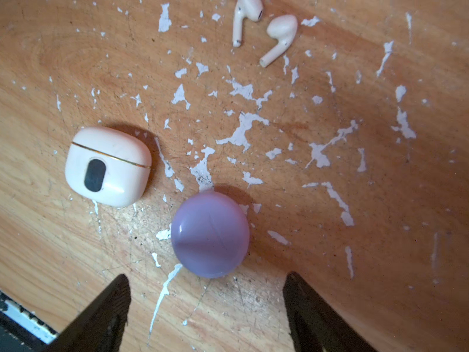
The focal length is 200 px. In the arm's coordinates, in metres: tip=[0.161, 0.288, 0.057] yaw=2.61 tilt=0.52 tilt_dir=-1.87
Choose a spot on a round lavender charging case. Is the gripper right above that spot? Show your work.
Round lavender charging case: pixel (210, 223)
Spot straight below the gripper: (211, 261)
Error right in the picture ≈ -0.001 m
Error up in the picture ≈ 0.021 m
Picture right, in the arm's axes = (cos(yaw), sin(yaw)) = (cos(2.61), sin(2.61)) = (-0.862, 0.507)
Picture up, in the arm's axes = (-sin(yaw), cos(yaw)) = (-0.507, -0.862)
Move = error right · picture right + error up · picture up = -0.001 · (-0.862, 0.507) + 0.021 · (-0.507, -0.862) = (-0.010, -0.019) m
Target = tip + move = (0.161, 0.288) + (-0.010, -0.019) = (0.151, 0.269) m
Distance to move = √((-0.010)² + (-0.019)²) = 0.021 m
Lined up (within 0.02 m)? 0.021 ≥ 0.02, so no
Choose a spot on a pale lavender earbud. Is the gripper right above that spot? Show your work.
Pale lavender earbud: pixel (282, 28)
Spot straight below the gripper: (211, 261)
Error right in the picture ≈ 0.045 m
Error up in the picture ≈ 0.135 m
Picture right, in the arm's axes = (cos(yaw), sin(yaw)) = (cos(2.61), sin(2.61)) = (-0.862, 0.507)
Picture up, in the arm's axes = (-sin(yaw), cos(yaw)) = (-0.507, -0.862)
Move = error right · picture right + error up · picture up = 0.045 · (-0.862, 0.507) + 0.135 · (-0.507, -0.862) = (-0.107, -0.094) m
Target = tip + move = (0.161, 0.288) + (-0.107, -0.094) = (0.054, 0.194) m
Distance to move = √((-0.107)² + (-0.094)²) = 0.142 m
Lined up (within 0.02 m)? 0.142 ≥ 0.02, so no
